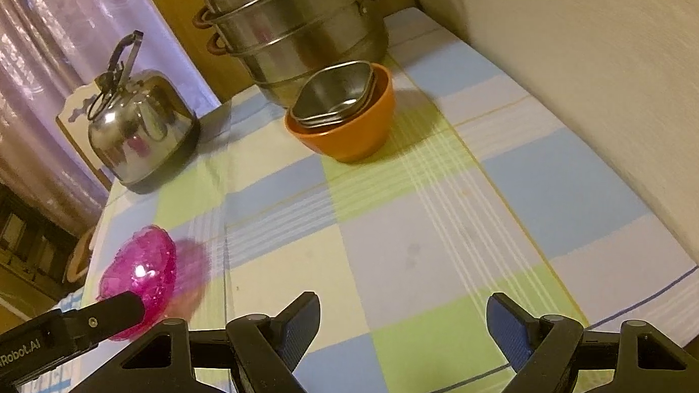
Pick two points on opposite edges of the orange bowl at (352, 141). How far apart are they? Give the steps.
True size ≈ 12.4 cm
Opposite edges: (305, 145), (394, 96)
Size in pixels = √((394 − 305)² + (145 − 96)²) = 102 px
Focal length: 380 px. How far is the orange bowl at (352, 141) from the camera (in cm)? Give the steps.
Distance from the camera = focal length × true size ÷ size in pixels = 380 × 12.4 ÷ 102 = 46.2 cm
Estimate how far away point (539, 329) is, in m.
0.094
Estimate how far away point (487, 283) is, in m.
0.331
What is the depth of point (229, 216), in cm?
52.0
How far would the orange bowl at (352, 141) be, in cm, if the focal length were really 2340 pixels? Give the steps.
Distance from the camera = focal length × true size ÷ size in pixels = 2340 × 12.4 ÷ 102 = 284.5 cm
